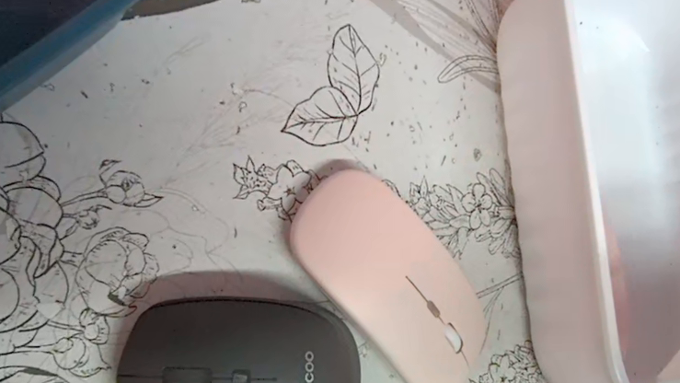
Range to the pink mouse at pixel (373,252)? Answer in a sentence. The depth at the pink mouse at pixel (373,252) is 27.3 cm.
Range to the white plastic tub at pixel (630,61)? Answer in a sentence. The depth at the white plastic tub at pixel (630,61) is 39.7 cm.
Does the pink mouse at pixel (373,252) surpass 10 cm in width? No
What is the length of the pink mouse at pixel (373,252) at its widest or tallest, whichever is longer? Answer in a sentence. Physically, the pink mouse at pixel (373,252) is about 10.8 cm in length.
